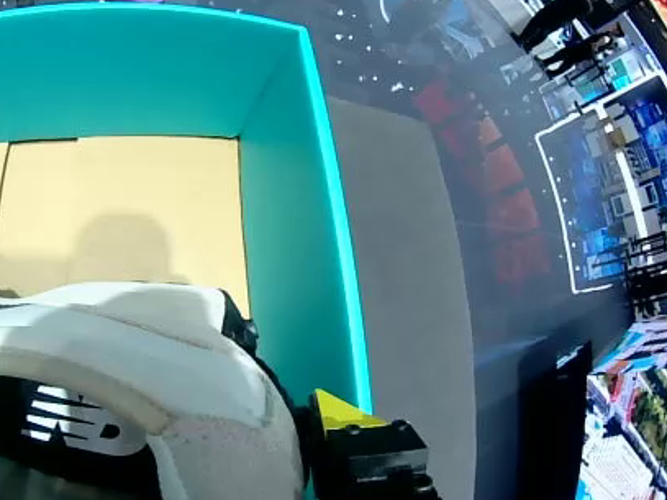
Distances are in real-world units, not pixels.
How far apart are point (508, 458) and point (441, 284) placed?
1.095 feet

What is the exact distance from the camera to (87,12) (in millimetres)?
122

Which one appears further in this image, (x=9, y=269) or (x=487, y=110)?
(x=487, y=110)

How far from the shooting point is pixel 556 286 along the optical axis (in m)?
0.60

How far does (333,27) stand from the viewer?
0.44 m

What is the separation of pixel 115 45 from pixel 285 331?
0.21m

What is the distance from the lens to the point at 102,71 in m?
0.17

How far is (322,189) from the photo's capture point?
169 mm

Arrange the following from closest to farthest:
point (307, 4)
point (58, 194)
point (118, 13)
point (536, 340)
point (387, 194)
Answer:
point (118, 13)
point (58, 194)
point (387, 194)
point (307, 4)
point (536, 340)

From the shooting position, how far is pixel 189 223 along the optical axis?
256 mm

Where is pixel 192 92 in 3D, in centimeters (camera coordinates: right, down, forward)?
(-9.8, -11.6, 21.9)

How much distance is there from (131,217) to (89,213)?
0.04 metres

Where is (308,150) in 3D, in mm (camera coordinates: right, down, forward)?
(-12, -54, 180)

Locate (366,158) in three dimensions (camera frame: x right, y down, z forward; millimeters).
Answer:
(39, -104, 387)

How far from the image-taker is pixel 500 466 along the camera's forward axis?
1.389 ft

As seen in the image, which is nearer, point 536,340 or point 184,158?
point 184,158

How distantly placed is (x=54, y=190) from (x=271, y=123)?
177 millimetres

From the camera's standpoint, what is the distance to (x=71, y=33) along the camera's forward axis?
13.0cm

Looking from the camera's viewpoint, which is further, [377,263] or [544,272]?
[544,272]

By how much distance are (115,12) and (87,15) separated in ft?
0.06

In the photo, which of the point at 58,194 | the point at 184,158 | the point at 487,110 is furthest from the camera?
the point at 487,110

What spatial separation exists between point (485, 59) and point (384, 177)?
630 mm

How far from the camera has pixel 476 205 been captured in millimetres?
486
